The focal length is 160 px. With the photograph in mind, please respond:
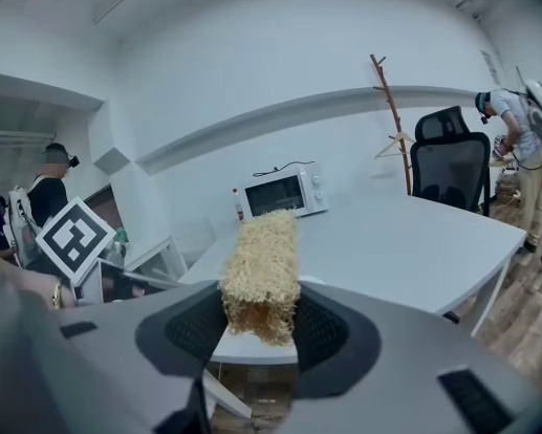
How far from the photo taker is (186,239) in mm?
1068

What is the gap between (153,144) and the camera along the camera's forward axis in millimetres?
1049

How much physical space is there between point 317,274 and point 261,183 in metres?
0.515

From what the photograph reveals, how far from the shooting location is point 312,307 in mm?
82

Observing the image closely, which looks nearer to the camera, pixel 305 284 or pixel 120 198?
pixel 305 284

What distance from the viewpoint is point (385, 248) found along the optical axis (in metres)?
0.366

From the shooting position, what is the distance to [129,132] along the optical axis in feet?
3.341

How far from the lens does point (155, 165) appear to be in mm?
1214

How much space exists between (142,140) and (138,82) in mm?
626

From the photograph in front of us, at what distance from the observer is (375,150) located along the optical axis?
3.637 ft

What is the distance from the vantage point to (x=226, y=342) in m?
0.234

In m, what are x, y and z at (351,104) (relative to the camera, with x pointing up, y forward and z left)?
(0.884, 1.030, -0.670)

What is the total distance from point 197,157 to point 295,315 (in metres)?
1.382

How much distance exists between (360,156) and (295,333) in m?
1.361

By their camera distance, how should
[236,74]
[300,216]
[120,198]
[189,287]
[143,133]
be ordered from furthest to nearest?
[120,198] → [143,133] → [236,74] → [300,216] → [189,287]

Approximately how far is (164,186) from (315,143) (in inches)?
54.18

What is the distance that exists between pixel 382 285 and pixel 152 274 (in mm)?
1782

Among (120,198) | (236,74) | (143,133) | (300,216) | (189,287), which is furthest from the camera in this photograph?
(120,198)

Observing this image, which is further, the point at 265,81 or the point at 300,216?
the point at 265,81

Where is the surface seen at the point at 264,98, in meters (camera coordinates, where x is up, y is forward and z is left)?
(0.843, 0.948, 0.030)

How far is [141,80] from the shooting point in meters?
0.878

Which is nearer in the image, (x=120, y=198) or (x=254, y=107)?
(x=254, y=107)

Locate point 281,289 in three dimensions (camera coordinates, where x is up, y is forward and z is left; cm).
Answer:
(-4.4, 9.2, -0.7)
